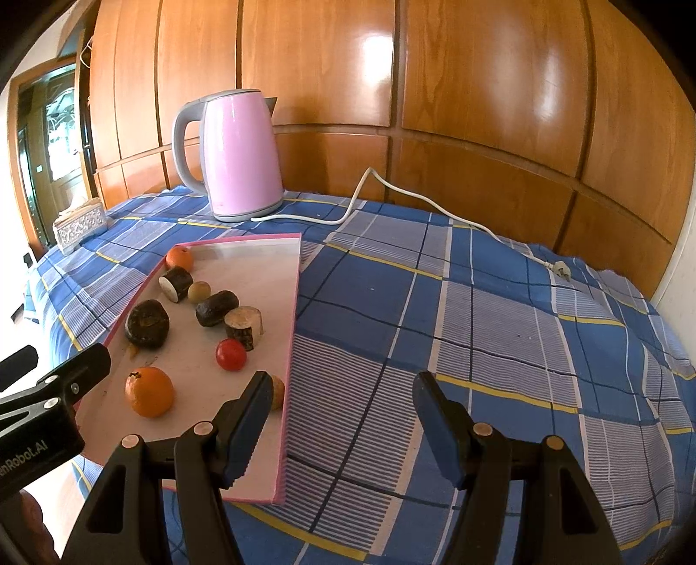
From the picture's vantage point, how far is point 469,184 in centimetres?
44.4

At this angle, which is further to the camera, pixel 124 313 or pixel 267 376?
pixel 124 313

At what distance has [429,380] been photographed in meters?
0.099

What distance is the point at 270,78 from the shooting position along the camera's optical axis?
1.415 feet

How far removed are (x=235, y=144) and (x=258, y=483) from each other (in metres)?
0.465

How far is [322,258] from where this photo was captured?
13.71 inches

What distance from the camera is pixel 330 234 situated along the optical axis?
39.9cm

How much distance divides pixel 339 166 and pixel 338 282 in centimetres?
34.4

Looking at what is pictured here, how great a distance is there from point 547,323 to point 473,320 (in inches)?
4.67

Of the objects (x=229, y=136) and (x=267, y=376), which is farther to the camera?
(x=229, y=136)

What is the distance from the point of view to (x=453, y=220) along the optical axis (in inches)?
17.55

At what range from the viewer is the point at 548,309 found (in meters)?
0.292

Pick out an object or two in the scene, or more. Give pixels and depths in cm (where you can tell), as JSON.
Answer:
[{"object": "yellowish fruit", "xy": [279, 392]}, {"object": "table", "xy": [500, 326], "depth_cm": 26.8}]

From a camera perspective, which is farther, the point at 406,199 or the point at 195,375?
the point at 406,199

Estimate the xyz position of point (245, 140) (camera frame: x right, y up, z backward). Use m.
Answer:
(-0.162, 0.276, -0.371)

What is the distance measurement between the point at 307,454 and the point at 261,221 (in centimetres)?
39.3

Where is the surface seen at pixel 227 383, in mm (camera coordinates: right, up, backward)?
(-92, -65, -197)

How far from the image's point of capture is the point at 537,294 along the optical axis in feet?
1.021
